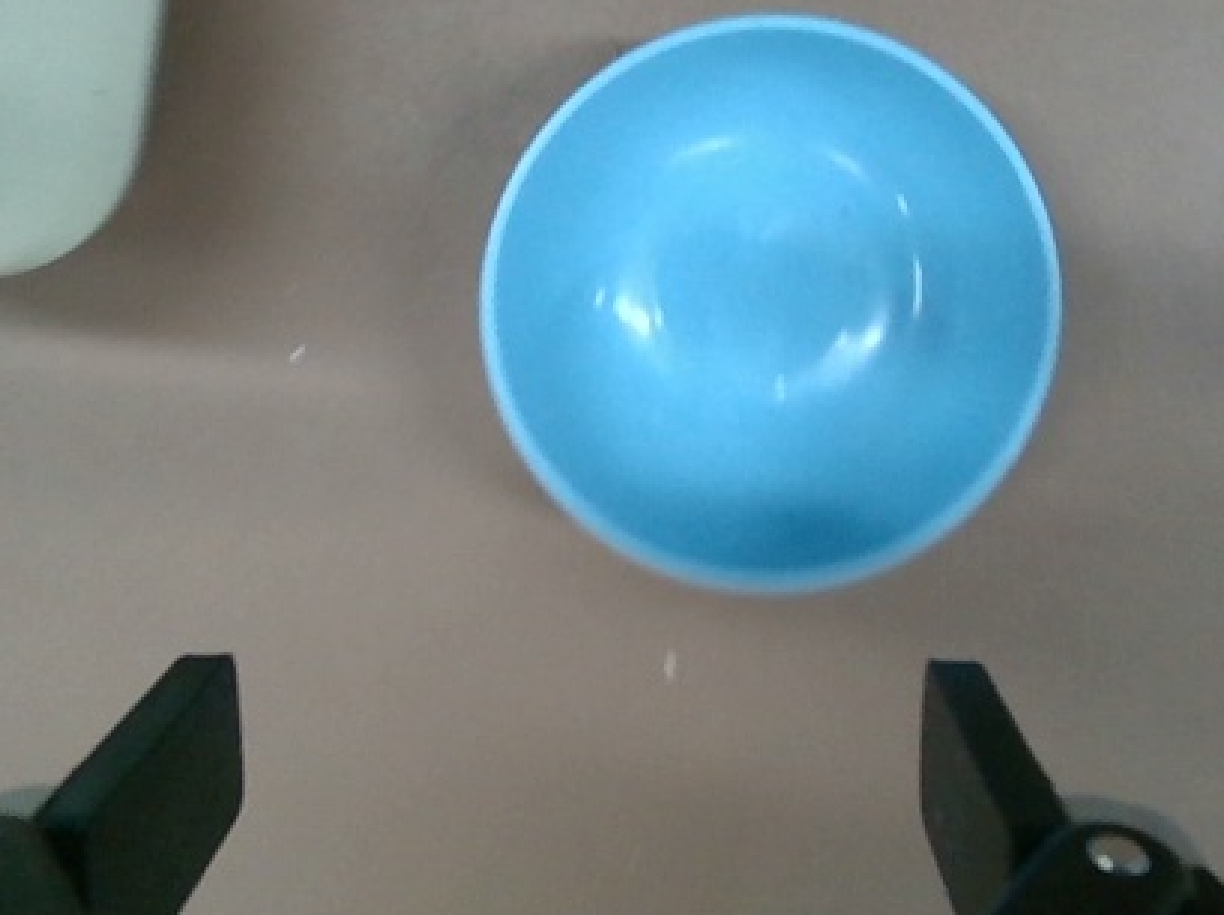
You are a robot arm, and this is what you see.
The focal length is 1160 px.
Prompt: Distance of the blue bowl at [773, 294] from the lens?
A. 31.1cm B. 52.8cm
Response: A

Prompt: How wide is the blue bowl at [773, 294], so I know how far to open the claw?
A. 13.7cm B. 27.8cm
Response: A

